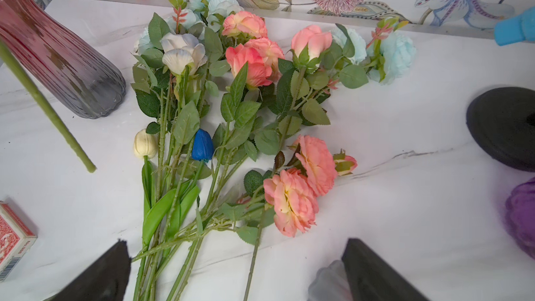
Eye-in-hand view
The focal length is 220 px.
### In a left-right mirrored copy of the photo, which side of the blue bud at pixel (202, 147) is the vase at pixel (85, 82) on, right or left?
Right

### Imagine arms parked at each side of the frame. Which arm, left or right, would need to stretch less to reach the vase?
Left

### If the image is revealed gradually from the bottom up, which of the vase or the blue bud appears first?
The blue bud

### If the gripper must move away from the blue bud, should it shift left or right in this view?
Right

